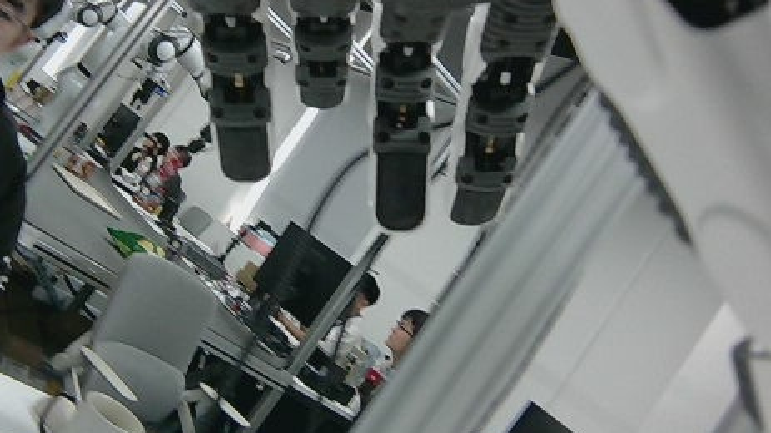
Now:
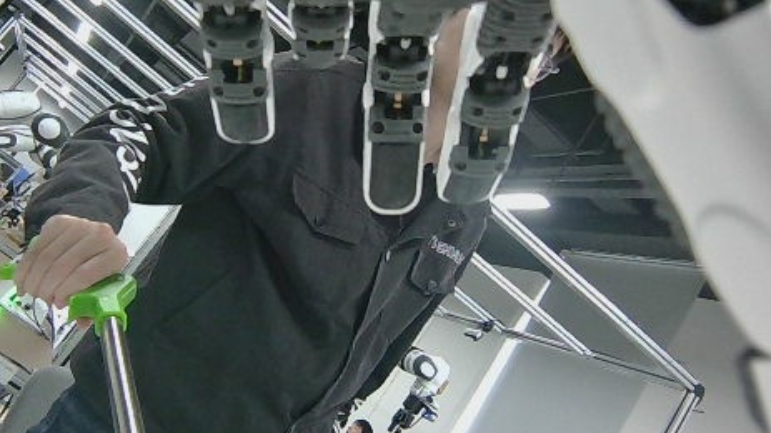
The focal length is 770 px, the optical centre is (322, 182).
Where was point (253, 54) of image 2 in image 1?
moved
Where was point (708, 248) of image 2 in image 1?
on the gripper
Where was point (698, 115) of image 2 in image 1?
on the gripper
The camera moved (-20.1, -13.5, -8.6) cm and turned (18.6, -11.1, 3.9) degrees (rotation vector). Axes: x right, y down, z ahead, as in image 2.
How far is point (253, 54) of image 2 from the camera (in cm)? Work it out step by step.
Same point in image 1: it moved, so can't triangulate
Estimated depth ≈ 20.0 cm
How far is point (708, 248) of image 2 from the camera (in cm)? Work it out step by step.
Same point in image 1: it moves with the camera, so can't triangulate
Estimated depth ≈ 8.1 cm
